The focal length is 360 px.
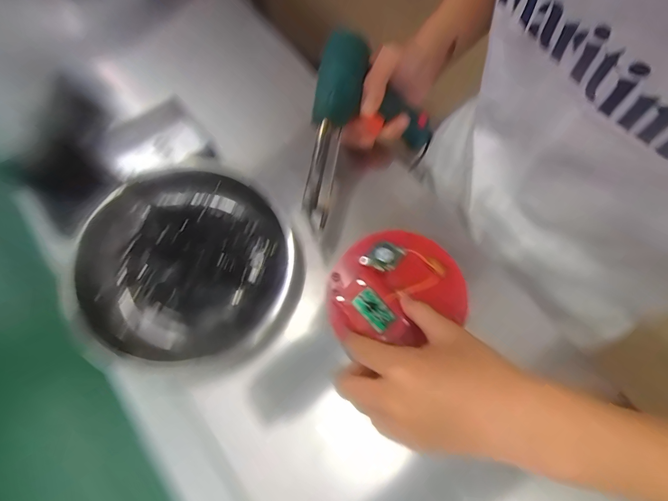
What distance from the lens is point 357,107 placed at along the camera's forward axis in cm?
33.2

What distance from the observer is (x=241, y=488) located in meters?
0.884

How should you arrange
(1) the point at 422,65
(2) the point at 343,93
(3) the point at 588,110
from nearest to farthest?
(3) the point at 588,110 → (2) the point at 343,93 → (1) the point at 422,65

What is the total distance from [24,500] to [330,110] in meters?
0.887

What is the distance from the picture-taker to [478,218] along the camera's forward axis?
419 mm

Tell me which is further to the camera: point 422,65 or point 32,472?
point 32,472

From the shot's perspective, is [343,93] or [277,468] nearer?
[343,93]

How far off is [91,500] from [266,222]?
786 mm

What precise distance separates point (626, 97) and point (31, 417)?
0.924m

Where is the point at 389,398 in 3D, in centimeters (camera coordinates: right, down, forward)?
(3.7, 9.9, 23.9)

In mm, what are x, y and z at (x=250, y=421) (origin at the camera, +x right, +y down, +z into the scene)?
(-215, 443, 927)

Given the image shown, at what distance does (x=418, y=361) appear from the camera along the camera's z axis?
237 millimetres

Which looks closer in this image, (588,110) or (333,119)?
(588,110)

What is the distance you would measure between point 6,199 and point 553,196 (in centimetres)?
53.4

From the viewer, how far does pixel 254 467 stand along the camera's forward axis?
911mm

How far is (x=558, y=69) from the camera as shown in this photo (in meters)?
0.267

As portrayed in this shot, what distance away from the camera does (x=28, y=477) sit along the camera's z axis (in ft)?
2.173

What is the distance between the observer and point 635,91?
222 millimetres

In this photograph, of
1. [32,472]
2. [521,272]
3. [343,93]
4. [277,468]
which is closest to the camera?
[343,93]

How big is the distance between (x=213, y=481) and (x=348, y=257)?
2.669 ft

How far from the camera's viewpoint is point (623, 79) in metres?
0.224

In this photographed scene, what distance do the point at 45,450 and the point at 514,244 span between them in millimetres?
882

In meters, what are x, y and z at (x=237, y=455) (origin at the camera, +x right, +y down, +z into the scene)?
(-0.241, 0.513, 0.899)
